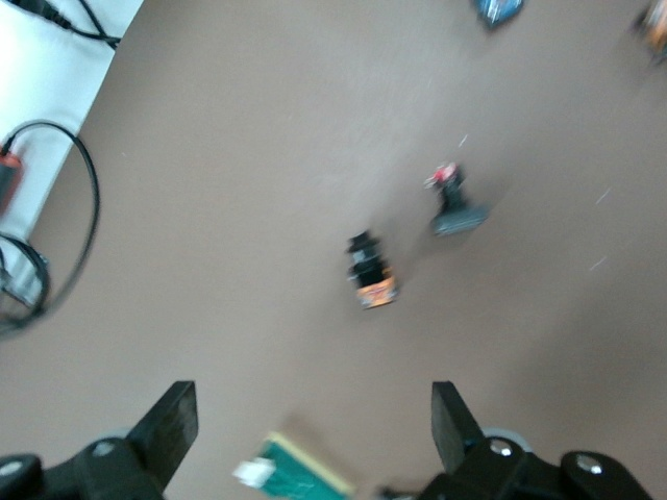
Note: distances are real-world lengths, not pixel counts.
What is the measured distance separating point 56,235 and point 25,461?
48.4 centimetres

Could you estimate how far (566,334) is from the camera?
420mm

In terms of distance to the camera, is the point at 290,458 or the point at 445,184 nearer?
the point at 445,184

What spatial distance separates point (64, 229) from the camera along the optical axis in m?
0.491

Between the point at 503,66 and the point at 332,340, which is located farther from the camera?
the point at 332,340

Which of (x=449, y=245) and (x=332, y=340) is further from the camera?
(x=332, y=340)

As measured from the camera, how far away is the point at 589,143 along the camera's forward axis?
380 mm

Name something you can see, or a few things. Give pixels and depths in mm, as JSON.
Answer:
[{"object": "load switch", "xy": [298, 473], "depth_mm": 473}]

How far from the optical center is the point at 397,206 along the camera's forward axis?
421 millimetres

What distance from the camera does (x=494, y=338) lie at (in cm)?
43.3

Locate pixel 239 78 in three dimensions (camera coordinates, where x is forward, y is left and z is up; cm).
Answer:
(42.0, 10.2, 18.1)

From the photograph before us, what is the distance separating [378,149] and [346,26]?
0.123 m

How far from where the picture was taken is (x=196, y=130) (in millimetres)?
439

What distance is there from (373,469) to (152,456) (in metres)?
0.440

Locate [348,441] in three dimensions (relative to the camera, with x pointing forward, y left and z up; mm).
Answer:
(488, -15, -231)

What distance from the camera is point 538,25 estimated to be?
36.6cm

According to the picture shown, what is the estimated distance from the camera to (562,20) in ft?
1.189

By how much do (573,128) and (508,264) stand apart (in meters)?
0.143
